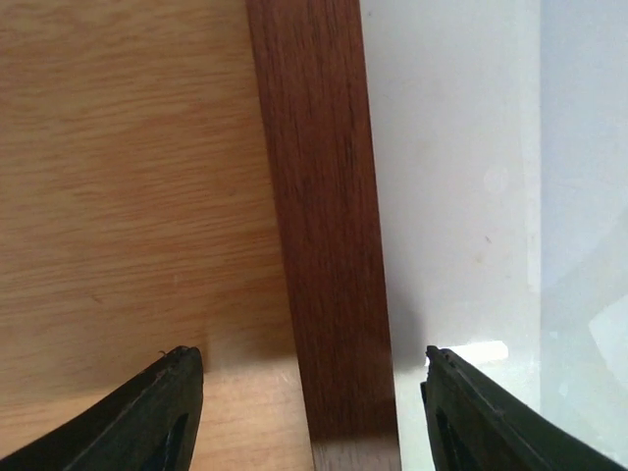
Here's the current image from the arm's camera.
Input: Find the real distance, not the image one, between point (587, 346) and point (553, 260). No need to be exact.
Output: 30 millimeters
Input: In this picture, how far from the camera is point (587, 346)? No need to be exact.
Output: 109 millimeters
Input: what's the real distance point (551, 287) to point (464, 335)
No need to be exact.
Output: 27 millimeters
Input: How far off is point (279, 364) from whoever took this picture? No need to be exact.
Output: 102 millimeters
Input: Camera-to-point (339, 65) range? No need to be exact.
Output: 72 millimeters
